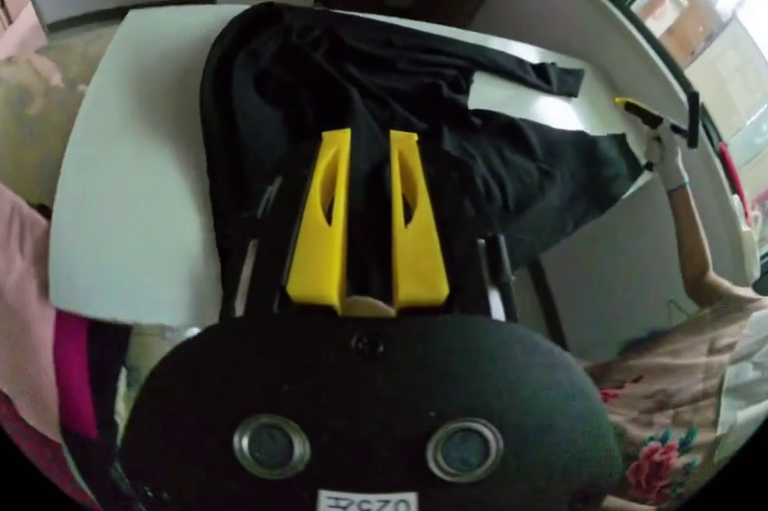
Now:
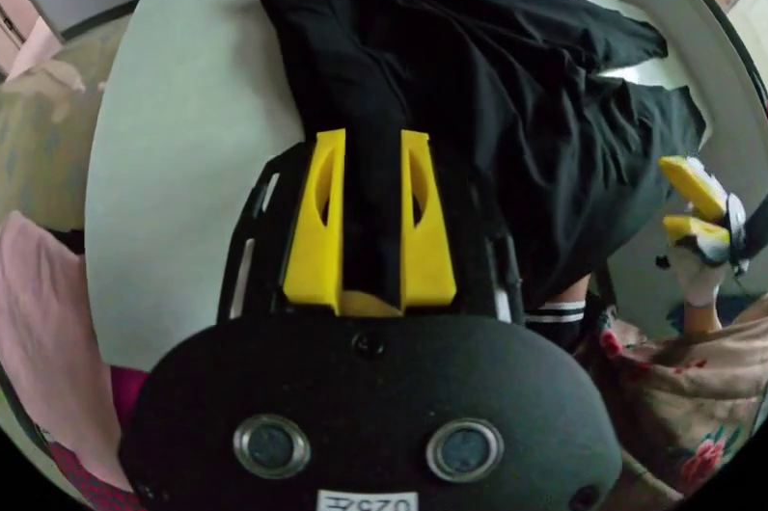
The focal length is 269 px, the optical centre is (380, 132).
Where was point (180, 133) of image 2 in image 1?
[142, 140]
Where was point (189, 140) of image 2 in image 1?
[147, 146]
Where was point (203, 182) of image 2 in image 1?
[152, 177]
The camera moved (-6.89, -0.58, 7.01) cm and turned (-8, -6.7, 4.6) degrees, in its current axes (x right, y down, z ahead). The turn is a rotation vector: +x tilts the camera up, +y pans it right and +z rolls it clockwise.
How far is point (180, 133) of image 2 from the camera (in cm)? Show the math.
Match in image 1: (142, 140)
Lens distortion: too large to triangulate
Depth ≈ 18.0 cm
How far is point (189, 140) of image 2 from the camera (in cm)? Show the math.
Match in image 1: (147, 146)
Lens distortion: too large to triangulate
Depth ≈ 18.0 cm
